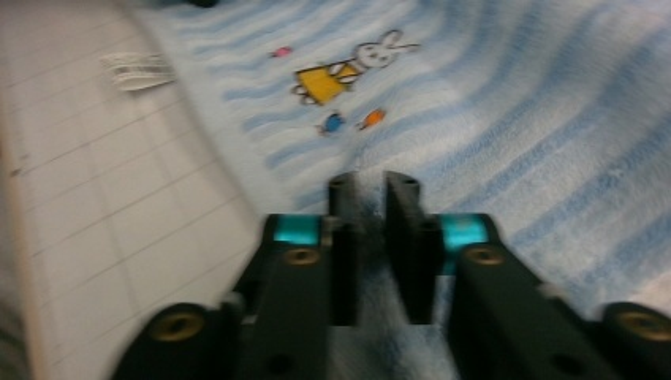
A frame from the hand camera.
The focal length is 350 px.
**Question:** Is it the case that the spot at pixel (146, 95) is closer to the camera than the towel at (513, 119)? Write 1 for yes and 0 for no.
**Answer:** 0

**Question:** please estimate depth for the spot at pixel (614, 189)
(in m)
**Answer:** 0.112 metres

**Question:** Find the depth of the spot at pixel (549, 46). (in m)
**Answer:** 0.140 metres

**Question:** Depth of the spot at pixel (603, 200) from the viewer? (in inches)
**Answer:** 4.4 inches

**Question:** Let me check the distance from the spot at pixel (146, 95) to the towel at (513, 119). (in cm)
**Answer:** 15.2 centimetres

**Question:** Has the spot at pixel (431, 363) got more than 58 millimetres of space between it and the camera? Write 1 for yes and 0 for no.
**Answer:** 1

